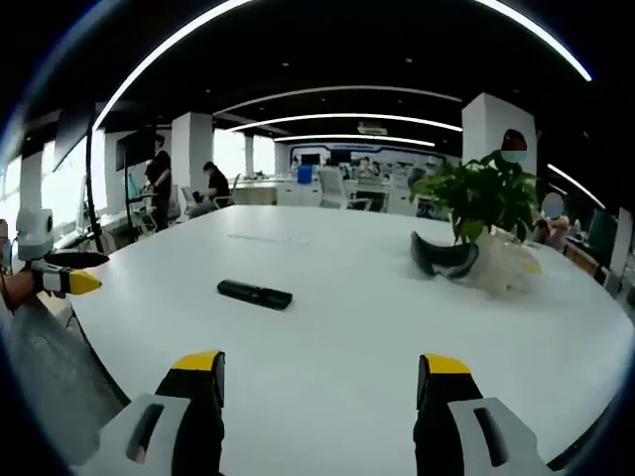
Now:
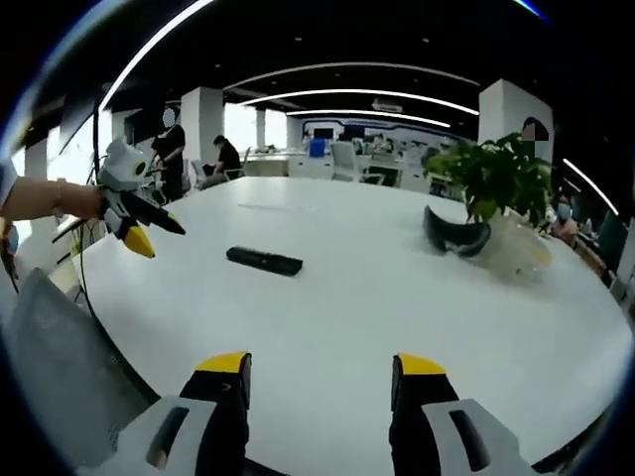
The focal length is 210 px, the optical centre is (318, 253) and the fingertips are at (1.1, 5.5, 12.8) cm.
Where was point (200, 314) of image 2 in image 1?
[191, 347]
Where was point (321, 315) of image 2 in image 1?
[313, 347]
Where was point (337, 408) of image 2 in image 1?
[332, 433]
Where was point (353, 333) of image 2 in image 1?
[345, 362]
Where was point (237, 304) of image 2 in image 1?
[228, 338]
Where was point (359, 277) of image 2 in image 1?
[349, 307]
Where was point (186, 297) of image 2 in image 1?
[176, 330]
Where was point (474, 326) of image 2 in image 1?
[467, 347]
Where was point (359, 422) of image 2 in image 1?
[355, 446]
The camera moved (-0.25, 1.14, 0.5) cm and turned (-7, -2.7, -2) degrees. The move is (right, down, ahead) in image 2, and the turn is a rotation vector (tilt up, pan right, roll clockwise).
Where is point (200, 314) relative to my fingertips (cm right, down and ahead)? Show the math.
Match in image 1: (191, 347)
Lens distortion: too large to triangulate
Estimated depth: about 24.6 cm
Right of the camera: about -16.1 cm
Down from the camera: about 8.4 cm
Offset = (right, down, depth) - fingertips = (-16.1, 8.4, 24.6) - (1.1, 5.5, 12.8) = (-17.2, 2.9, 11.8) cm
Between the fingers? no
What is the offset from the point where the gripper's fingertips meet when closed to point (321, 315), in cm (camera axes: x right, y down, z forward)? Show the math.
Match in image 1: (313, 347)
Lens distortion: small
With the camera's turn undone = (313, 347) rotated by (7, 2.7, 2) degrees = (320, 318)
Disparity in y = 318 - 315 = 3 px, too small to triangulate
Estimated depth: about 26.0 cm
Right of the camera: about 0.4 cm
Down from the camera: about 8.0 cm
Offset = (right, down, depth) - fingertips = (0.4, 8.0, 26.0) - (1.1, 5.5, 12.8) = (-0.7, 2.5, 13.2) cm
Between the fingers? no
